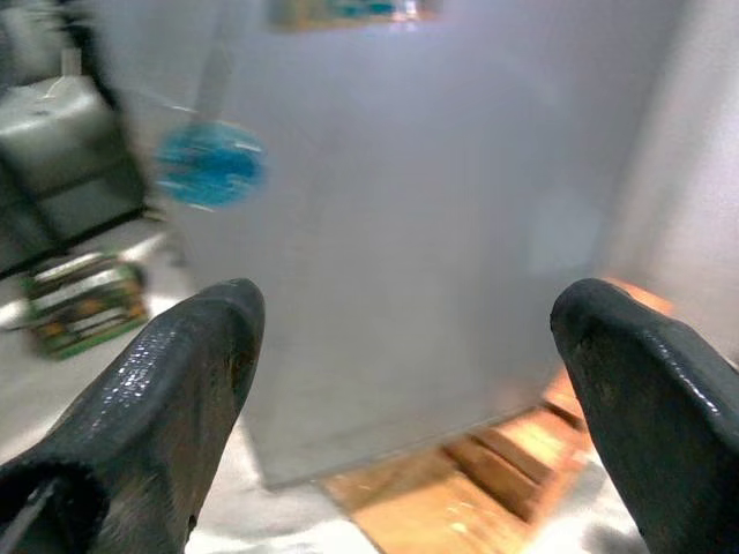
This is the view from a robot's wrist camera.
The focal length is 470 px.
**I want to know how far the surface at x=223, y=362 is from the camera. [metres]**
0.080

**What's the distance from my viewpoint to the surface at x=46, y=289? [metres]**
1.074

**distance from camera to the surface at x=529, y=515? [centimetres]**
76.5

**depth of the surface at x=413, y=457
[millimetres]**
896

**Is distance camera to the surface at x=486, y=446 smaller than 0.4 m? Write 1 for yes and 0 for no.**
0

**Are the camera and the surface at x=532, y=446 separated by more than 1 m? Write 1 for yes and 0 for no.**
0

